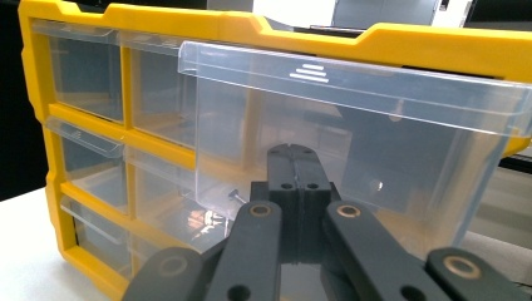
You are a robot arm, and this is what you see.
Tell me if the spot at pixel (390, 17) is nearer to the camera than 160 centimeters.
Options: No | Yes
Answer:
No
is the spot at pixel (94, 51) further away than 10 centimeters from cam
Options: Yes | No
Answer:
Yes
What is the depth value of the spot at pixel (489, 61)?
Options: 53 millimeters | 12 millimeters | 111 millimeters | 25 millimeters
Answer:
111 millimeters
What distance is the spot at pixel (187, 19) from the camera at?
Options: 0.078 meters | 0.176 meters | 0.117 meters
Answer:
0.176 meters
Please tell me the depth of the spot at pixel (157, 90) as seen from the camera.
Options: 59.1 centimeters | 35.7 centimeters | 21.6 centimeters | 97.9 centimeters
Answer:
21.6 centimeters
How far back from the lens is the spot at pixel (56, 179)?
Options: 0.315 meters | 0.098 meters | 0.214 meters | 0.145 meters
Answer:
0.315 meters
